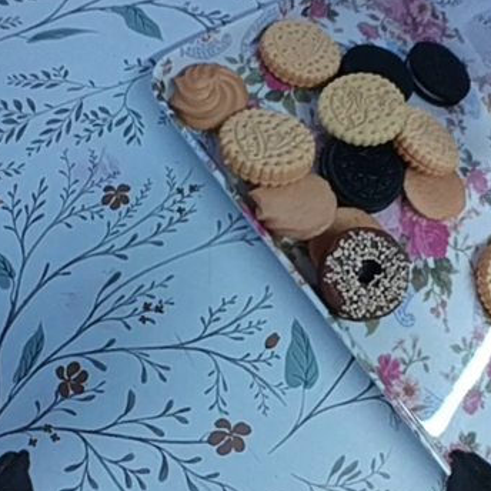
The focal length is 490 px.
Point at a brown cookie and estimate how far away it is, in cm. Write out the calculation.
Position in the image: (297, 210)
Endpoints: (289, 185), (304, 239)
Size in pixels = √((304 - 289)² + (239 - 185)²) = 56 px
Real size ≈ 2.7 cm
Distance from the camera = focal length × real size / size in pixels = 490 × 2.7 / 56 = 23.6 cm
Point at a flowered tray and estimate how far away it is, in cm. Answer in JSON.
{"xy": [476, 386], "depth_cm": 23.6}
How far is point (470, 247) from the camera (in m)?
0.26
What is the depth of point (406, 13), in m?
0.31
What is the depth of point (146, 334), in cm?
21.7
